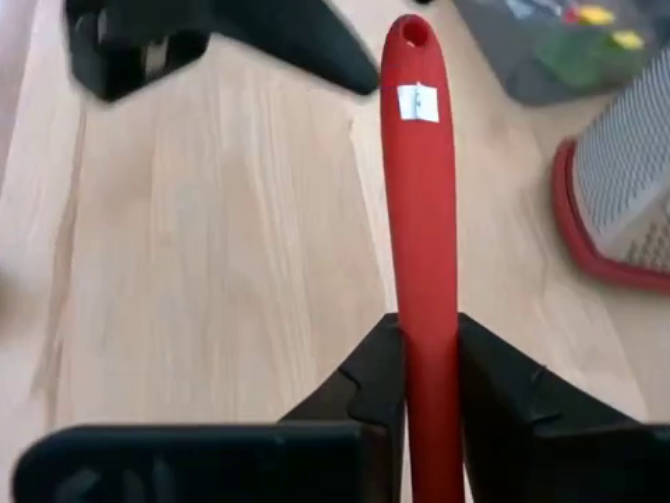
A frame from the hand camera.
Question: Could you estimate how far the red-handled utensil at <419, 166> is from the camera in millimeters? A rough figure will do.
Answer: 104 millimeters.

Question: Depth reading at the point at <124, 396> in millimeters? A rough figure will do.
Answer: 262 millimeters.

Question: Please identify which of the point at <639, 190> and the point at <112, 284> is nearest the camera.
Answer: The point at <639, 190>.

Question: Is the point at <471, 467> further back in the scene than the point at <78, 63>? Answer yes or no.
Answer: No.

